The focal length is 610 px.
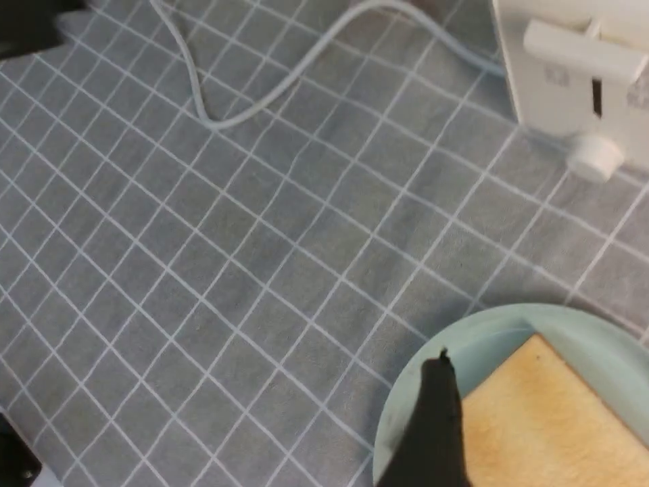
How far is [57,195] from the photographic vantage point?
2.098 feet

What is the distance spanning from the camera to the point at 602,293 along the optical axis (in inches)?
14.69

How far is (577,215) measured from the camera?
39.5 centimetres

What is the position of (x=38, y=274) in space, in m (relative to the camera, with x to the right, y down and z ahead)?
(-0.273, 0.030, 0.613)

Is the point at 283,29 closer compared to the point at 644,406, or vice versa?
the point at 644,406

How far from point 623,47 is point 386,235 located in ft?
0.738

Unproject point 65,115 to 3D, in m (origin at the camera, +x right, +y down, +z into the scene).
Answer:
(-0.272, -0.135, 0.678)

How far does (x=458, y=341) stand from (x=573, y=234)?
4.08 inches

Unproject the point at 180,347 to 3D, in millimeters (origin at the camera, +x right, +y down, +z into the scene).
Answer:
(-116, 84, 507)

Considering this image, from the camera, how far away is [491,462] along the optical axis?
1.106ft

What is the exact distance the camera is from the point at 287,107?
54.0cm

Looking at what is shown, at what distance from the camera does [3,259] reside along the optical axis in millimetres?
645

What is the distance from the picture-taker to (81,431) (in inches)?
20.61

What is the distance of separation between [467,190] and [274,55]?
0.237 metres

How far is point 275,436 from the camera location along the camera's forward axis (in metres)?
0.442

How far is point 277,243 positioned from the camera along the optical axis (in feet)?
1.632

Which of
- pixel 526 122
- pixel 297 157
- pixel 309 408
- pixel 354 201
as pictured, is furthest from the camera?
pixel 297 157

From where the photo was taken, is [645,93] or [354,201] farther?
[354,201]

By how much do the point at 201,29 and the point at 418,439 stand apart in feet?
1.980

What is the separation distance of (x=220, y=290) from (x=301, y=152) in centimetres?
13.2

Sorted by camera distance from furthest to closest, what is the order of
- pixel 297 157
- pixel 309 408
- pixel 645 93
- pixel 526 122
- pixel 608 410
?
pixel 297 157 > pixel 309 408 > pixel 526 122 > pixel 608 410 > pixel 645 93

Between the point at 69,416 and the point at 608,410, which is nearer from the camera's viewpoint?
the point at 608,410

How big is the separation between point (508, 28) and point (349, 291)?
22.0 centimetres
